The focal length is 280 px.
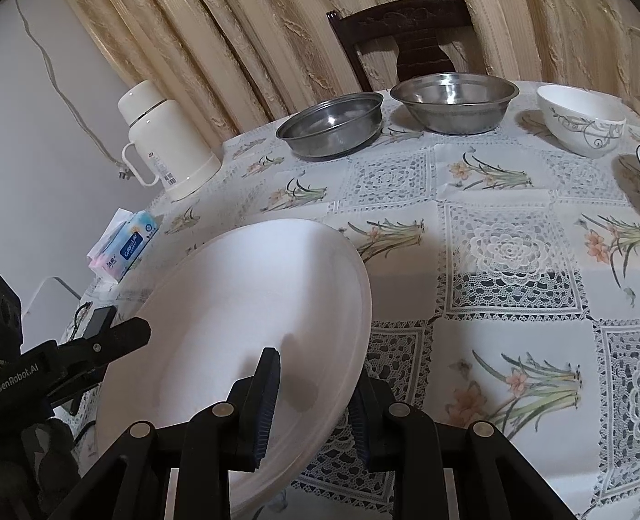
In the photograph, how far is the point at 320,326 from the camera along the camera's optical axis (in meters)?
0.147

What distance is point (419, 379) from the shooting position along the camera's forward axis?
13.1 centimetres

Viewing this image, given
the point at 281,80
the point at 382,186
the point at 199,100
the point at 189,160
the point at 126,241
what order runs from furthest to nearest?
the point at 199,100
the point at 281,80
the point at 189,160
the point at 126,241
the point at 382,186

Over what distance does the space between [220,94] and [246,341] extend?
35.45 inches

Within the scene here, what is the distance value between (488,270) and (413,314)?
0.058 m

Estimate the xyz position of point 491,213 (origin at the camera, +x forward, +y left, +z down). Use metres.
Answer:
(0.186, -0.131, -0.038)

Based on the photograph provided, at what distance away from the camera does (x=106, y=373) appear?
157mm

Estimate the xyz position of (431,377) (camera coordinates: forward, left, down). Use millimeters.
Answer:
(129, -58, 59)

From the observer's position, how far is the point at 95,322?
30.6 centimetres

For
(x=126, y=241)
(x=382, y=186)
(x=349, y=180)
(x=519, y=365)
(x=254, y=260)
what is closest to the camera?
(x=519, y=365)

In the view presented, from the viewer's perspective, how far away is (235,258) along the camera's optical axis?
0.682 ft

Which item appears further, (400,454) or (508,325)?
(508,325)

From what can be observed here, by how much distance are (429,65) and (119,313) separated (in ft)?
2.794

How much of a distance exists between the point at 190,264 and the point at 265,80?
74.1cm

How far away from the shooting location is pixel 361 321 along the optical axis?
3.96 inches

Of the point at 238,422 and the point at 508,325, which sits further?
the point at 508,325

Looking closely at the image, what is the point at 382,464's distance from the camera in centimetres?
6.0

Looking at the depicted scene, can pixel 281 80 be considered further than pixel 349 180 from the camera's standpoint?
Yes

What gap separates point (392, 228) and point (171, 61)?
1.016 m

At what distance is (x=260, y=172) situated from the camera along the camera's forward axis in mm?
405

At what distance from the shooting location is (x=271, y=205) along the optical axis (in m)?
0.316

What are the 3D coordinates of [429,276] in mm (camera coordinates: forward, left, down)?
(172, -70, 10)
